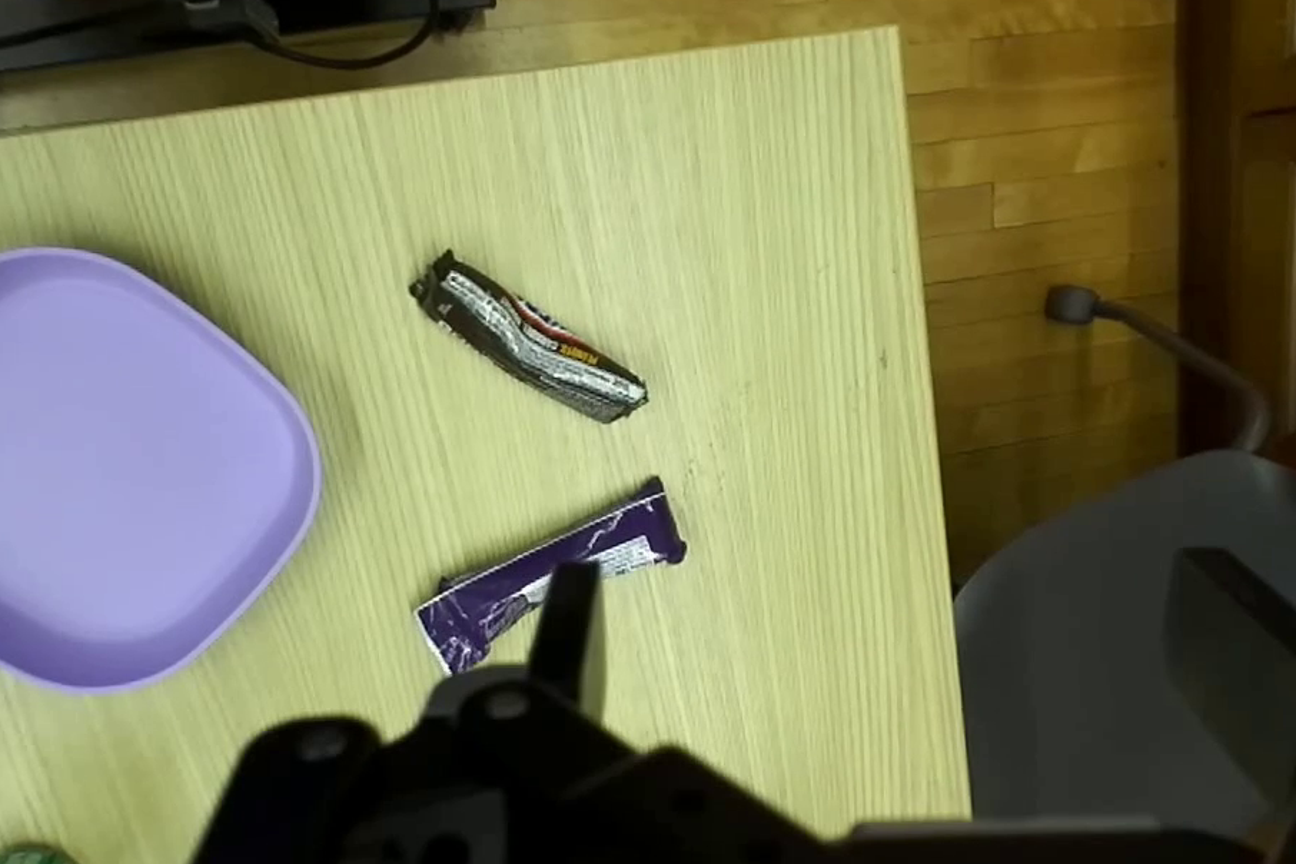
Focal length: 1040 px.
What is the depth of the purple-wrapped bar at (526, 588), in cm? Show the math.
Actual size ≈ 14.2 cm
Edge pixels: (427, 638), (671, 516)
Size in pixels = √((671 - 427)² + (638 - 516)²) = 273 px
Depth = focal length · actual size / size in pixels = 1040 · 14.2 / 273 = 54.1 cm
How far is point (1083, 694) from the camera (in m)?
0.915
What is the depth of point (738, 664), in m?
0.612
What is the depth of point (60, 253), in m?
0.448
